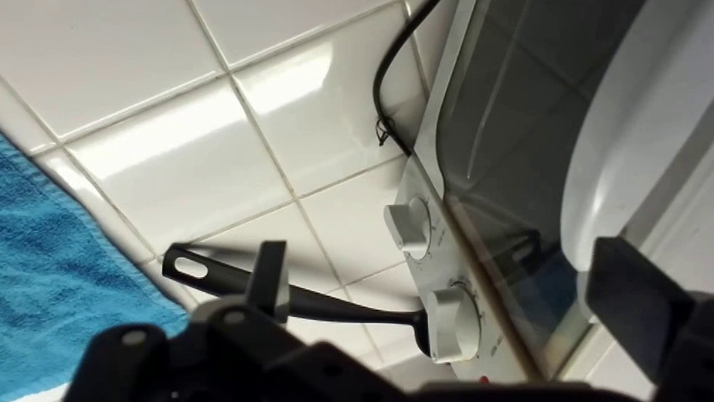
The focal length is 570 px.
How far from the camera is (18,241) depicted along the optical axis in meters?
0.370

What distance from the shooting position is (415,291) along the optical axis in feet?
1.746

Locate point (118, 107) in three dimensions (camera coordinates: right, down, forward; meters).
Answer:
(-0.144, -0.057, 0.335)

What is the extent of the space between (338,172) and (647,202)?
0.810 ft

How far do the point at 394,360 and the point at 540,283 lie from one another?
0.372 meters

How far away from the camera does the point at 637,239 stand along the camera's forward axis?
0.658 feet

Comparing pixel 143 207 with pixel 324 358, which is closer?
pixel 324 358

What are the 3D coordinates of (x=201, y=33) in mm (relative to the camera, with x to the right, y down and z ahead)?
(-89, -96, 319)

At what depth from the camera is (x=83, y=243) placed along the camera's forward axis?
1.272 feet

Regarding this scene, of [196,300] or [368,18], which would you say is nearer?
[368,18]

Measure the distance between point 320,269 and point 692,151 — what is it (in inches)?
13.26

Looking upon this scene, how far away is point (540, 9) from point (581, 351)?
150 mm

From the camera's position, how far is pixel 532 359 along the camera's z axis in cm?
26.7

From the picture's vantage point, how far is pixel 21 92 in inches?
12.38

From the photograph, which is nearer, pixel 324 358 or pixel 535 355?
pixel 324 358

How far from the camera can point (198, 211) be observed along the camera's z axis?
0.403 meters

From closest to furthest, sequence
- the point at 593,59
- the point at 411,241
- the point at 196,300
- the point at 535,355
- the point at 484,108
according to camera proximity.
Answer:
the point at 593,59 < the point at 535,355 < the point at 484,108 < the point at 411,241 < the point at 196,300

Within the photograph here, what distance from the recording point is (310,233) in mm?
446

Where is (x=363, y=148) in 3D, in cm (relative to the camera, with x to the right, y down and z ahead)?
(0.4, -3.7, 40.4)

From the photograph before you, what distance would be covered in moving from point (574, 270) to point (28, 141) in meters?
0.311

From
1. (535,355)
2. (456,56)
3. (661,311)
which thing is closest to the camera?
(661,311)

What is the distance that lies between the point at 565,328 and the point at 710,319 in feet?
0.425

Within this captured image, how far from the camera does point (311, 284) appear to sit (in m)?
0.488
